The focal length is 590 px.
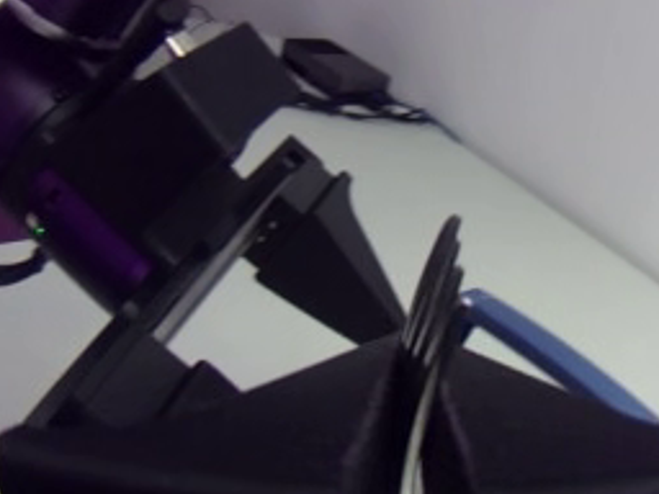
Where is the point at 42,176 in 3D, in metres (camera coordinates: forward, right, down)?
(0.168, -0.091, -0.020)

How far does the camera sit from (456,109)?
1.000m

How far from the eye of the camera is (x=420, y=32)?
1041 millimetres

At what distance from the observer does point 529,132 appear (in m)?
0.876

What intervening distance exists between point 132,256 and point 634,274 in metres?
0.739

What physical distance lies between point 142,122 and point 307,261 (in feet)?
0.311

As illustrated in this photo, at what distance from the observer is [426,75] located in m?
1.052

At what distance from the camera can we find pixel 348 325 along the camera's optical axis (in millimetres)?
233

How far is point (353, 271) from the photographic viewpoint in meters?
0.218

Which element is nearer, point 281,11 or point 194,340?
point 194,340

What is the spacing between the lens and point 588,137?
30.89 inches

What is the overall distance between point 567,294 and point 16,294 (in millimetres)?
604

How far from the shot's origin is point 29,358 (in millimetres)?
442

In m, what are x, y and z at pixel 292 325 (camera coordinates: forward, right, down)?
(0.545, -0.036, 0.073)

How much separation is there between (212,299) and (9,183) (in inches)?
15.26

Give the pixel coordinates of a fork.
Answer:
(441, 279)

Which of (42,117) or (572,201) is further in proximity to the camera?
(572,201)

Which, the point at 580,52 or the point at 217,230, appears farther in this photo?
the point at 580,52
